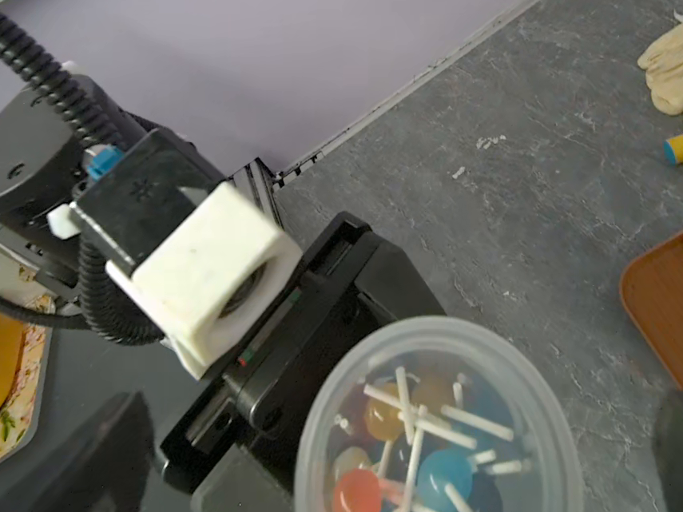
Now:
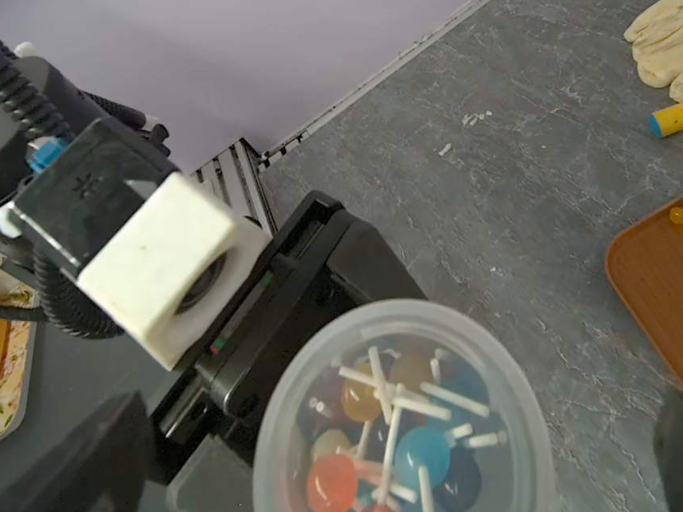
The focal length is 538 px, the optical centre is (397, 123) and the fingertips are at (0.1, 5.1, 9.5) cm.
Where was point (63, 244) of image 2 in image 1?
[119, 243]
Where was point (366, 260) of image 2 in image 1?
[393, 280]
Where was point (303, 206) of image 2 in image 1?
[333, 225]
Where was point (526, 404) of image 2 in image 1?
[558, 429]
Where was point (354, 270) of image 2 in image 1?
[381, 289]
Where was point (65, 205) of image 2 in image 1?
[122, 207]
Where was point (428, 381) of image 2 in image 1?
[450, 404]
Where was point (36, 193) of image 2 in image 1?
[96, 195]
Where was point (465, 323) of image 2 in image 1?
[498, 341]
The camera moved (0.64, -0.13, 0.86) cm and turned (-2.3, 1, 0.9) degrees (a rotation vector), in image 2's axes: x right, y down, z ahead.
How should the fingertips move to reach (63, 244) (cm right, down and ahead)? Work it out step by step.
Match in image 1: (119, 243)
Lens distortion: small
With the camera's turn undone = (119, 243) rotated by (2.3, -1, -0.9) degrees = (111, 226)
Parallax in x = 111 - 63 = 48 px
Pixels from centre = 111 - 397 = -286 px
Depth = (focal length × move right - pixels from centre × move ahead) / parallax = (538 × 0.64 - (-286) × 0.86) / 48 = (344.32 - (-245.96)) / 48 = 590.28 / 48 = 12.3 cm
Right of the camera ≈ -7.7 cm
Down from the camera ≈ 2.6 cm
From the fingertips = (right, down, depth) - fingertips = (-7.7, 2.6, 12.3) - (0.1, 5.1, 9.5) = (-7.8, -2.5, 2.8) cm
Between the fingers? no
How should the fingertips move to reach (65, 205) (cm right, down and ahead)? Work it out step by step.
Match in image 1: (122, 207)
Lens distortion: small
With the camera's turn undone = (122, 207) rotated by (2.3, -1, -0.9) degrees = (113, 190)
Parallax in x = 113 - 65 = 48 px
Pixels from centre = 113 - 397 = -284 px
Depth = (focal length × move right - pixels from centre × move ahead) / parallax = (538 × 0.64 - (-284) × 0.86) / 48 = (344.32 - (-244.24)) / 48 = 588.56 / 48 = 12.3 cm
Right of the camera = (x - centre x) × depth / focal length = (65 - 397) × 12.3 / 538 = -7.6 cm
Down from the camera = (y - centre y) × depth / focal length = (205 - 123) × 12.3 / 538 = 1.9 cm
From the fingertips = (right, down, depth) - fingertips = (-7.6, 1.9, 12.3) - (0.1, 5.1, 9.5) = (-7.7, -3.2, 2.8) cm
Between the fingers? no
